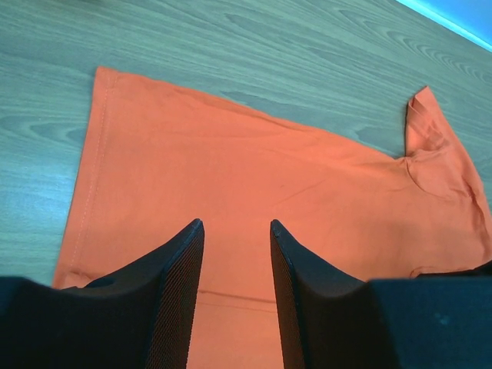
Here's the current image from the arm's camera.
[INFO] sideways move to the orange cloth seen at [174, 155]: 67 millimetres to the left
[INFO] axial distance tip to the orange cloth: 138 millimetres
